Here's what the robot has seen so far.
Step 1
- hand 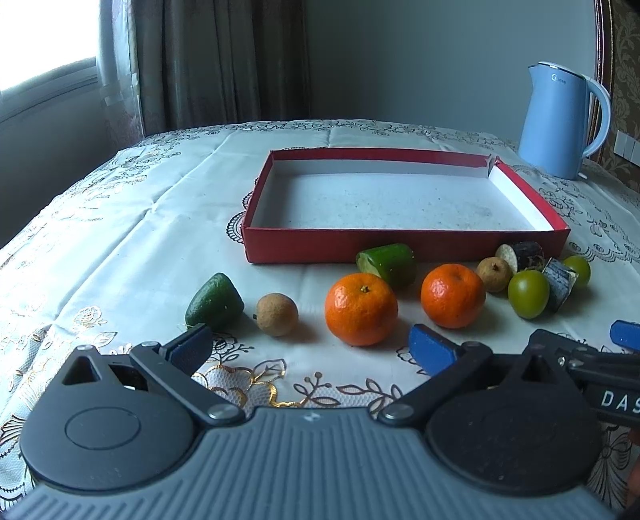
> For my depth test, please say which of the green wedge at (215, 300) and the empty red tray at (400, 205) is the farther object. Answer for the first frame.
The empty red tray.
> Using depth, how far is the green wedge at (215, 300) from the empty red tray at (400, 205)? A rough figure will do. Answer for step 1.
~216 millimetres.
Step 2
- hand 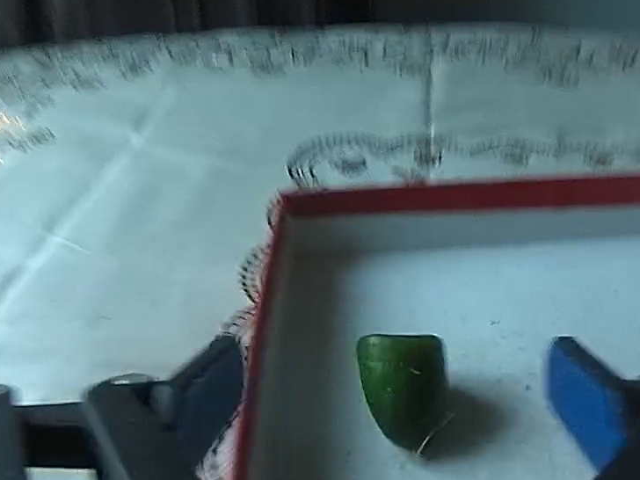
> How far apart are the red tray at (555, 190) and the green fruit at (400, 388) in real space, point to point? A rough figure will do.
~142 millimetres.
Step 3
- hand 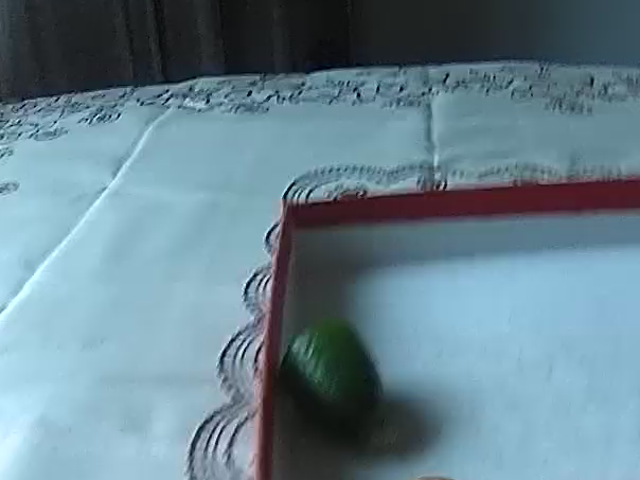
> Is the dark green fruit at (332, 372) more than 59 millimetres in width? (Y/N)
N.
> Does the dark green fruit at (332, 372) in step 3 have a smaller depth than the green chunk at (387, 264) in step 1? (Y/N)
N.
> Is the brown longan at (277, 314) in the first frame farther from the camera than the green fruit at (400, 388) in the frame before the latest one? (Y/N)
N.
